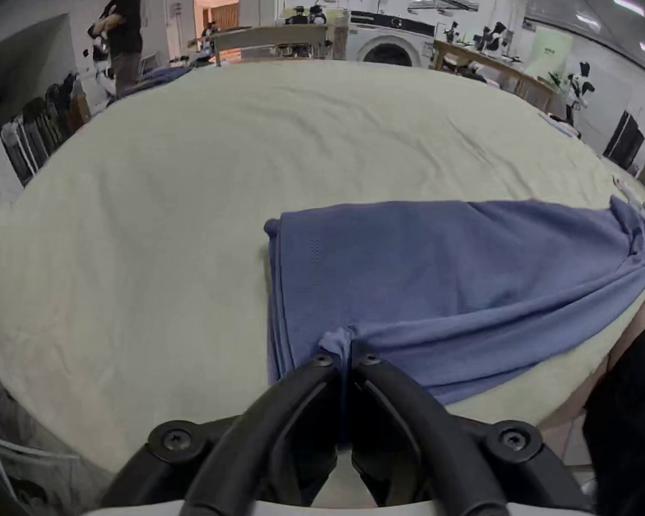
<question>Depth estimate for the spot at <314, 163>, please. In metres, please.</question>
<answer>Around 0.21 m.</answer>
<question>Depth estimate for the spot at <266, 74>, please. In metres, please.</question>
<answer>Around 0.49 m.</answer>
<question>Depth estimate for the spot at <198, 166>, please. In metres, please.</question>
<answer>Around 0.21 m.</answer>
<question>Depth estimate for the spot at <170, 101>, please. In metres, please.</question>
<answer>Around 0.39 m.</answer>
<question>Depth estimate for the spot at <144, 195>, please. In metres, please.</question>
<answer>Around 0.19 m.</answer>
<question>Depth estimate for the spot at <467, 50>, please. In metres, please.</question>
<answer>Around 0.98 m.</answer>
